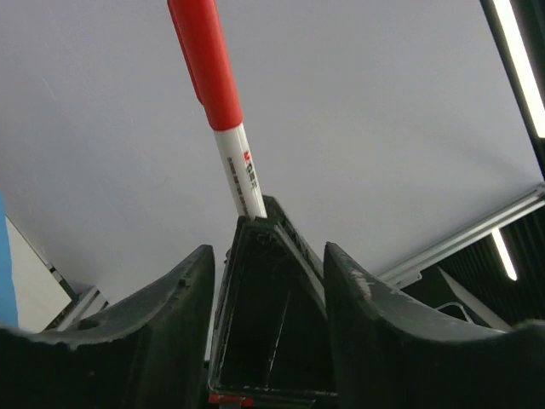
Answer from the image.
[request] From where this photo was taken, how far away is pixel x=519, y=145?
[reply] Somewhere near 74.7 cm.
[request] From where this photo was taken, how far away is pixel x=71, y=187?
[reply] Somewhere near 70.0 cm.
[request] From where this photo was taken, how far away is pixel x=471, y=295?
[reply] Somewhere near 467.4 cm.
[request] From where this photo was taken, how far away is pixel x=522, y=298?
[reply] Somewhere near 382.3 cm.
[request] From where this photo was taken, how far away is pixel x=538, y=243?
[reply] Somewhere near 309.7 cm.
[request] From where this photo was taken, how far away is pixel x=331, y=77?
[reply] Somewhere near 68.8 cm.
